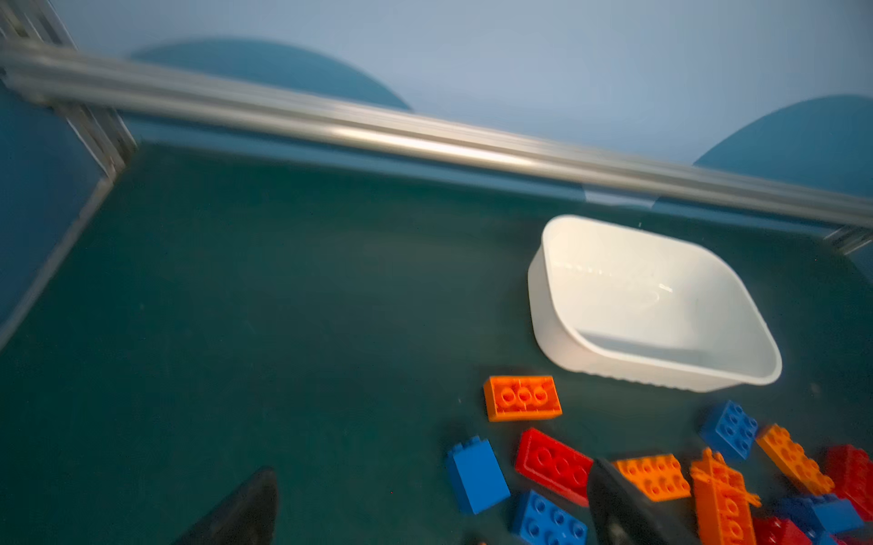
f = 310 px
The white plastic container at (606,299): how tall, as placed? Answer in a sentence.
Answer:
It's 63 millimeters tall.
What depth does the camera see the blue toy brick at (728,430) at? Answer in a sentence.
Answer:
The camera is 297 millimeters from the blue toy brick at (728,430).
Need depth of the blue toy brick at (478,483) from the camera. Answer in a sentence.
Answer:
It's roughly 222 millimeters from the lens.
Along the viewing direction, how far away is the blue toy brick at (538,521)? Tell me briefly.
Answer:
Looks like 229 millimeters.
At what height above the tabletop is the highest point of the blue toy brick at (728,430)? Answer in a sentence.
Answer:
Its top is 22 millimeters up.
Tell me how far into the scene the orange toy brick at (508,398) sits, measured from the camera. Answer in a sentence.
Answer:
The orange toy brick at (508,398) sits about 276 millimeters away.
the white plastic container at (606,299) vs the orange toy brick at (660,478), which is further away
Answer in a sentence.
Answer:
My answer is the white plastic container.
